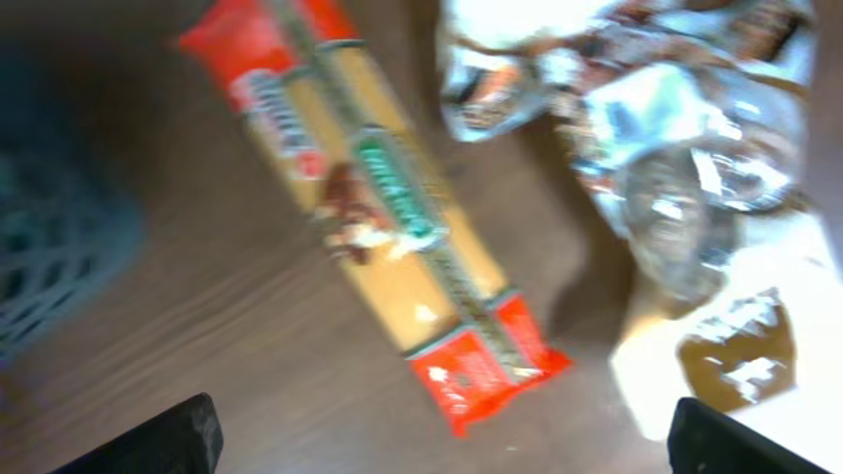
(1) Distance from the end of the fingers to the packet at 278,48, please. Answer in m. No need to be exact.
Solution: 0.25
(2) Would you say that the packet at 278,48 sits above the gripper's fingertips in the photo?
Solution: yes
